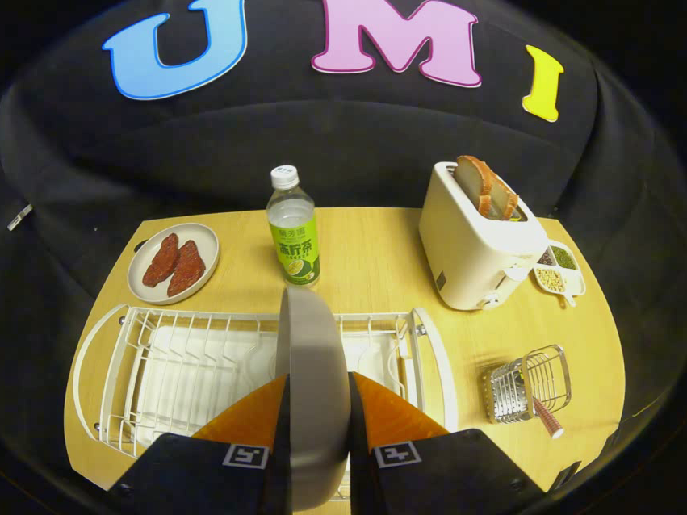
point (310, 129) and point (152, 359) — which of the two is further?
point (310, 129)

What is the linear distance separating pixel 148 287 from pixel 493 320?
587mm

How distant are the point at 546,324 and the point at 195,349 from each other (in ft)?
1.86

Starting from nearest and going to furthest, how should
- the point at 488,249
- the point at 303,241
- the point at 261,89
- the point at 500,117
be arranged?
the point at 488,249 → the point at 303,241 → the point at 261,89 → the point at 500,117

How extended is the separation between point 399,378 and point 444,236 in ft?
0.76

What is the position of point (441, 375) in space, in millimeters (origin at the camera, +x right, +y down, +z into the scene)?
(86, 113, 194)

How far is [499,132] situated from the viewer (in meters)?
0.48

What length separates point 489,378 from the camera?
0.924 ft

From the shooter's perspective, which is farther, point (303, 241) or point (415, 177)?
point (415, 177)

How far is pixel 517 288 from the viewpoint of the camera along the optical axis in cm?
41.1

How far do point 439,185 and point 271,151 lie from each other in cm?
32.4

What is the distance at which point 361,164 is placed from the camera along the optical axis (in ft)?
1.73

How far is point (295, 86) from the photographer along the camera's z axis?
14.52 inches

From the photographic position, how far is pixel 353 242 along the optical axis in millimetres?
475

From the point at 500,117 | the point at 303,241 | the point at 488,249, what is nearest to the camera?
the point at 488,249

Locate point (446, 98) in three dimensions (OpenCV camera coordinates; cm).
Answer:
(21.4, -37.3, 41.2)

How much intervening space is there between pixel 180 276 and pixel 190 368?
0.597ft

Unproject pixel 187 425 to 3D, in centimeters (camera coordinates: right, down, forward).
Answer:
(-19.0, 23.8, 21.9)

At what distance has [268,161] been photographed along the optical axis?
1.603ft

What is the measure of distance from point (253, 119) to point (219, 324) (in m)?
0.41

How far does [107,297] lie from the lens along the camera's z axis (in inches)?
14.23

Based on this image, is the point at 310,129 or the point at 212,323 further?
the point at 310,129

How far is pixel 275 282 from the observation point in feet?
1.32
